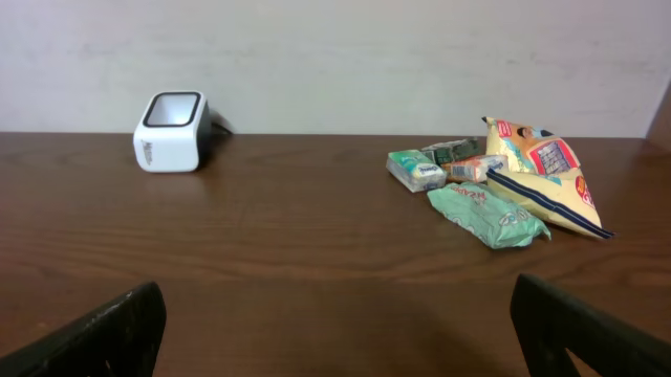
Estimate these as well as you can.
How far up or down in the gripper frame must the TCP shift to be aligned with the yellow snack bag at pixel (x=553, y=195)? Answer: 8.3 cm down
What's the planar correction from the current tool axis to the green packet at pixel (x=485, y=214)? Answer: 15.9 cm to the right; 10.2 cm down
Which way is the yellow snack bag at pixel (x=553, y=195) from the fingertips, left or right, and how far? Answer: 22.9 cm to the right
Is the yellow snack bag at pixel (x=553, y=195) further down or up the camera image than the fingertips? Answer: up
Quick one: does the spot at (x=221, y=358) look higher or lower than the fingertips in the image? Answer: lower
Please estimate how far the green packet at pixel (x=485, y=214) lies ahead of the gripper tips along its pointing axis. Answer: about 24.1 cm
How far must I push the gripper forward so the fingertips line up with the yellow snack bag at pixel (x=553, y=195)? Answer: about 24.7 cm
